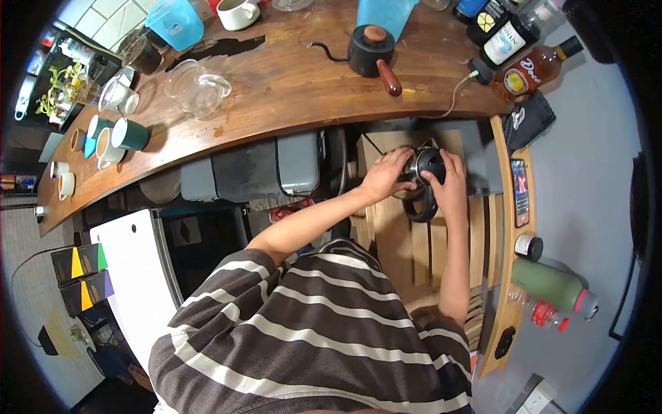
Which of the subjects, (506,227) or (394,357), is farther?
(506,227)

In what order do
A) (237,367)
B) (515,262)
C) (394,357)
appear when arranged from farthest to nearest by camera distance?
(515,262) > (394,357) > (237,367)

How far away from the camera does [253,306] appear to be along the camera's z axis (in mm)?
245

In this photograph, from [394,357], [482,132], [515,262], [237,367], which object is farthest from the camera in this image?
[482,132]

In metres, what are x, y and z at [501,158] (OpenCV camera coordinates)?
(0.419, -0.112, 0.359)

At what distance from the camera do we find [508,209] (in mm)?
357

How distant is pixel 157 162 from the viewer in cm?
35.2

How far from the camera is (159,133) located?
1.139ft

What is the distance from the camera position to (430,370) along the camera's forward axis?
0.18 metres

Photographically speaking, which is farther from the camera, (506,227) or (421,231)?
(421,231)

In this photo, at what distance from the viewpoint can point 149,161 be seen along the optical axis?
1.149 ft

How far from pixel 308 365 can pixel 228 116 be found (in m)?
0.41

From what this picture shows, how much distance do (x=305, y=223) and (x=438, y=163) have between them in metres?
0.31

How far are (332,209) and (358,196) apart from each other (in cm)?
6.6

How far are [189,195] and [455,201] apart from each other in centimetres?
78.3

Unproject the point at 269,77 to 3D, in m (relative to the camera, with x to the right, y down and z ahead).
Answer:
(-0.103, -0.244, 0.339)

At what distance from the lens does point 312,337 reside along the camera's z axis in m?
0.21

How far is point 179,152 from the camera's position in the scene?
34.9 centimetres

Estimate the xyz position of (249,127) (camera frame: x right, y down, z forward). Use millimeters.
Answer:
(-133, -142, 345)

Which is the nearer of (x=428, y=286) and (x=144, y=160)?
(x=144, y=160)

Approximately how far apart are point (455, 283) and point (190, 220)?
1.26 metres

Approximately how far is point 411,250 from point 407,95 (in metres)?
0.51

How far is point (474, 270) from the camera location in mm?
536
